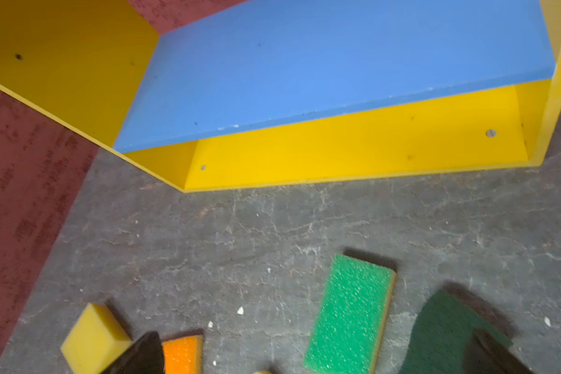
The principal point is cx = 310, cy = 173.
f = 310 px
What translation, in mm, carries the fingertip point onto the orange-topped sponge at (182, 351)? Express it along the camera axes: x right, y forward, z up.
Answer: (-157, 298, -159)
